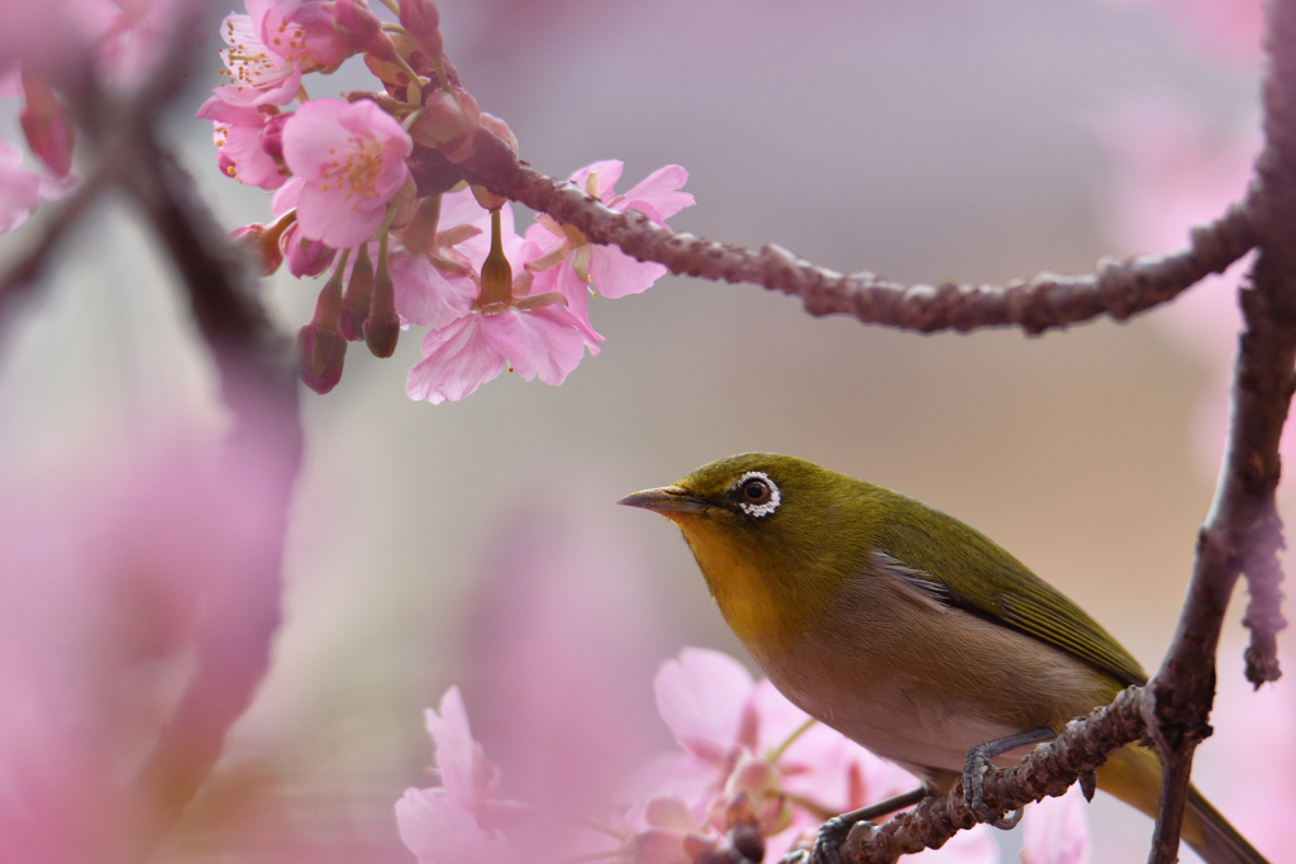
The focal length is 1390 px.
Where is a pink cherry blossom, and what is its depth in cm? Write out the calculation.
Position in the image: (486, 325)
Edge pixels: (392, 276), (598, 352)
Apparent span = sqrt((598 - 392)^2 + (352 - 276)^2) = 220 px
True span ≈ 3.1 cm
Depth = focal length * true span / apparent span = 1390 * 3.1 / 220 = 19.6 cm
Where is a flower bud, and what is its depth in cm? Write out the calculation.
Position in the image: (323, 340)
Edge pixels: (315, 391), (334, 273)
Apparent span = sqrt((334 - 315)^2 + (391 - 273)^2) = 120 px
True span ≈ 1.6 cm
Depth = focal length * true span / apparent span = 1390 * 1.6 / 120 = 18.5 cm
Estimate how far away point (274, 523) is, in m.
0.221
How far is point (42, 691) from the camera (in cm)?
19.4
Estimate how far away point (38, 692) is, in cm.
19.4
